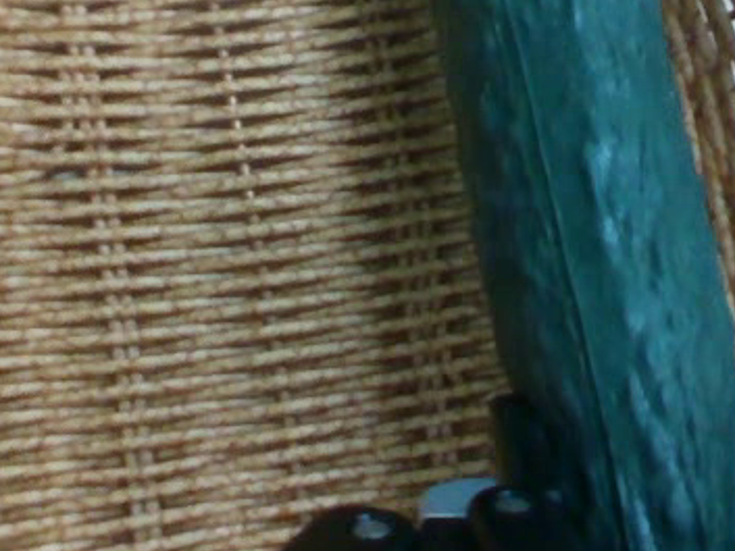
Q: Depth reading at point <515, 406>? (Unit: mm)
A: 161
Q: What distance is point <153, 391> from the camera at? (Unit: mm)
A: 252
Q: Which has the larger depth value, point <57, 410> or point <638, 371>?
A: point <57, 410>
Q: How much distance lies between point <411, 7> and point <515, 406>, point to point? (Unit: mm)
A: 127
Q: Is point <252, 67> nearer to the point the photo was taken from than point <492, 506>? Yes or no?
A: No.
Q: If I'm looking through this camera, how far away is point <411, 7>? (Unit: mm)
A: 264
